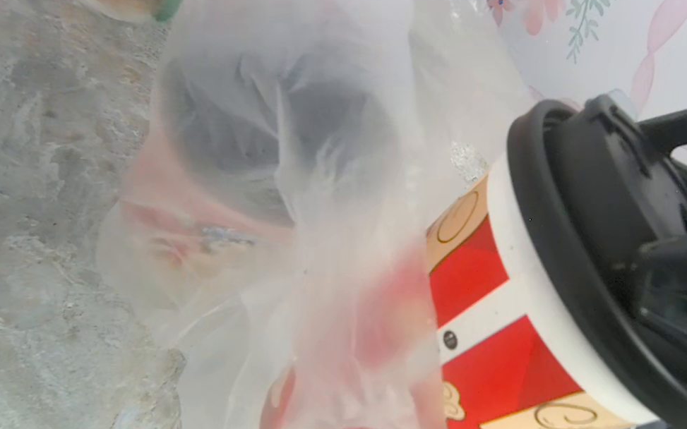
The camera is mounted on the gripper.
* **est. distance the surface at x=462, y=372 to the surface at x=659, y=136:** 9cm
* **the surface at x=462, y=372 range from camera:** 12cm
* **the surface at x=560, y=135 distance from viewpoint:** 10cm
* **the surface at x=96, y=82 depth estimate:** 35cm
